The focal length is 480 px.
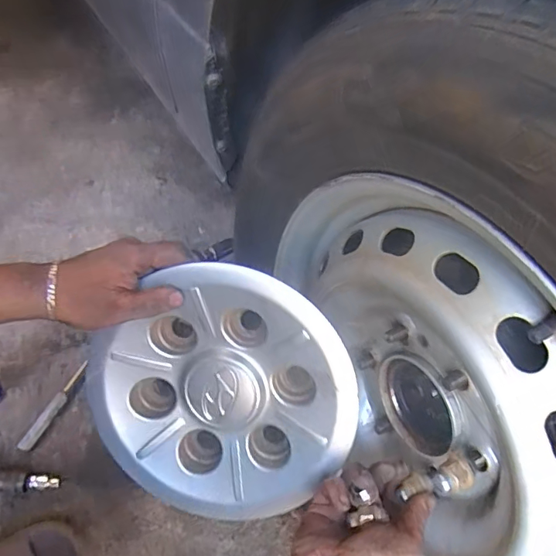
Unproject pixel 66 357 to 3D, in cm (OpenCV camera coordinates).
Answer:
(-38.1, 14.2, 91.5)

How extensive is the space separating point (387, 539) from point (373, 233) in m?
0.244

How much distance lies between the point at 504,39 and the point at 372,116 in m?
0.102

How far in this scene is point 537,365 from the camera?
0.982 feet

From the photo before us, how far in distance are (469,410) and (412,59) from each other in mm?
276

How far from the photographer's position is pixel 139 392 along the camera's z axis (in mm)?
483

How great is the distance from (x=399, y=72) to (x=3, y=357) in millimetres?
882

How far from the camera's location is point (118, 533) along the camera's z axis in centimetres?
73.4

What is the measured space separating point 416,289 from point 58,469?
2.192 feet

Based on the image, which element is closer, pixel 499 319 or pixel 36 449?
pixel 499 319

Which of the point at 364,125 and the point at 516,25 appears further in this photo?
the point at 364,125

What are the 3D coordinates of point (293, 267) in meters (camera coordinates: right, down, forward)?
(0.019, -0.012, 0.559)

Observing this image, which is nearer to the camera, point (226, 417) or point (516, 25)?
point (516, 25)

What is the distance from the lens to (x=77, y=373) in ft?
2.834

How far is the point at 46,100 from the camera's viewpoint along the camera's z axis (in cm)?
153.5

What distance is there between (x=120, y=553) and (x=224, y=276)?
518 millimetres

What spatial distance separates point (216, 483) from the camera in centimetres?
48.9

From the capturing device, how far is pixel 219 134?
64.7 cm

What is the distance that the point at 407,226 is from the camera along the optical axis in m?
0.385

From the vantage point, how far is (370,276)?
0.399 meters

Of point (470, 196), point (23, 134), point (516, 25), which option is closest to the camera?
point (516, 25)

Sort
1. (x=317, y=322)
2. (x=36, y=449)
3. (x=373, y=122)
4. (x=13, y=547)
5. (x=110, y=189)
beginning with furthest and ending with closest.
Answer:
(x=110, y=189)
(x=36, y=449)
(x=13, y=547)
(x=317, y=322)
(x=373, y=122)

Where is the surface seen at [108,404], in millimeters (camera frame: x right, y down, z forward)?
(-161, 120, 482)
